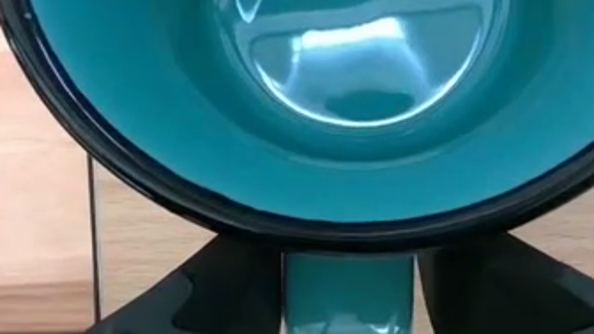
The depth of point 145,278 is two hundred thirty-nine millimetres.
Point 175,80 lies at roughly one hundred ten millimetres from the camera.
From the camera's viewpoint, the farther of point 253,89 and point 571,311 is point 253,89.
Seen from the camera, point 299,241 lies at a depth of seventy-six millimetres.
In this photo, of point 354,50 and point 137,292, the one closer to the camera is point 354,50.
